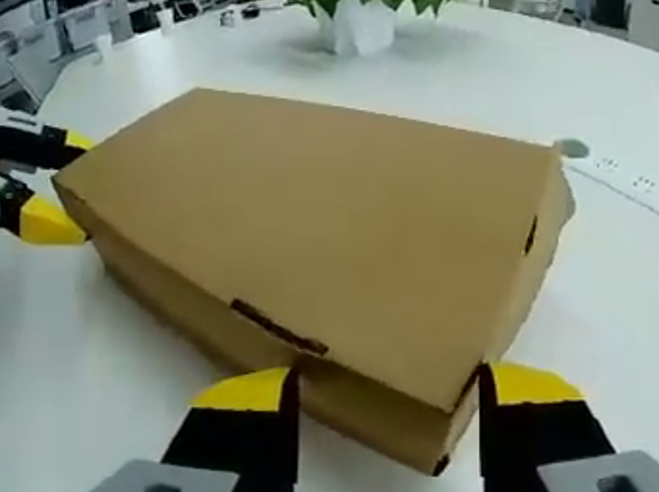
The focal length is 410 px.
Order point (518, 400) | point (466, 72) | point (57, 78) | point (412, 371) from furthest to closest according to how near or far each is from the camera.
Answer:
1. point (57, 78)
2. point (466, 72)
3. point (412, 371)
4. point (518, 400)

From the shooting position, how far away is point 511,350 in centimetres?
20.4

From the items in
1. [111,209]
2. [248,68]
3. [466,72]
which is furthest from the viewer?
[248,68]

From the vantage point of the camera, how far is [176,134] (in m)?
0.249

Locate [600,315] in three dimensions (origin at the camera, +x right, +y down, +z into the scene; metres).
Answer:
(0.159, 0.048, 0.204)

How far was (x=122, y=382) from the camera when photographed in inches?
8.73

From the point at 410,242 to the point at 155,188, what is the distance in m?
0.137

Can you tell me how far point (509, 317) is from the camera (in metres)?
0.124

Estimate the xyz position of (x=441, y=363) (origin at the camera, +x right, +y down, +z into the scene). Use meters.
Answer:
(0.030, 0.033, 0.106)

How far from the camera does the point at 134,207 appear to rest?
190 mm

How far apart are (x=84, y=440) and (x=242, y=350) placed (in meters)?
0.141

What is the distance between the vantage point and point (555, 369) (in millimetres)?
187

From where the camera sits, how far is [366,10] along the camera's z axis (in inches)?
23.51

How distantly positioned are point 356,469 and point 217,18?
1.525 m

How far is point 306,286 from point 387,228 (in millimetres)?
39

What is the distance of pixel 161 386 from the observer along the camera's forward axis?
0.717 ft

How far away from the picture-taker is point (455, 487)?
0.155m

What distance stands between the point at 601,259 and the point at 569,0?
186.72 inches

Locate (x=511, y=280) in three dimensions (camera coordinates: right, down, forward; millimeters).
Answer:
(59, 13, 123)

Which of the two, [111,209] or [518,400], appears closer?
[518,400]

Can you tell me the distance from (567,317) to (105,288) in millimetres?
326

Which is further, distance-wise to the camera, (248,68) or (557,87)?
(248,68)

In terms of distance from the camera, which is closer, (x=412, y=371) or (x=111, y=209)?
(x=412, y=371)
